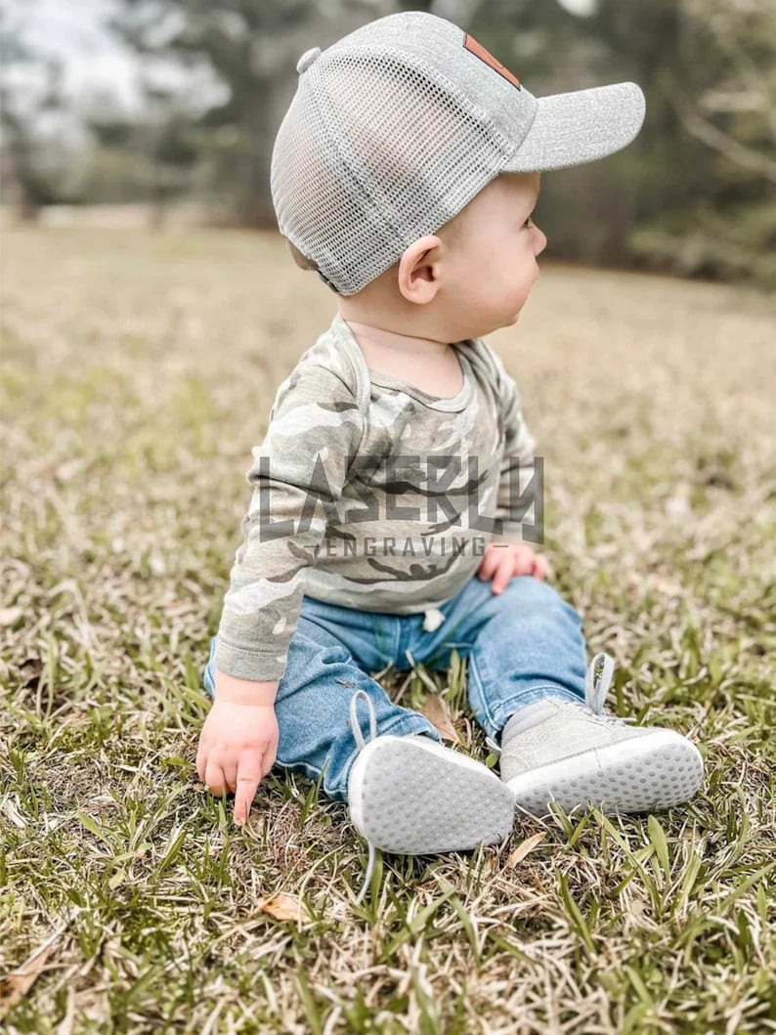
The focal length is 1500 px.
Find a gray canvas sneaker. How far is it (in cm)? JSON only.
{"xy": [422, 796], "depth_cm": 83.3}
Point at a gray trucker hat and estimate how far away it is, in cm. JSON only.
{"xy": [419, 139], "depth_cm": 87.7}
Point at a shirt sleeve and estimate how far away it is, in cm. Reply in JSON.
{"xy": [285, 520], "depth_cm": 90.2}
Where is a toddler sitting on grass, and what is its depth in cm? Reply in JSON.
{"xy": [420, 465], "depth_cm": 97.5}
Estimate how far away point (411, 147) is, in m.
0.877
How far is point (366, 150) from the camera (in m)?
0.878
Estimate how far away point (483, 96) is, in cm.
88.6
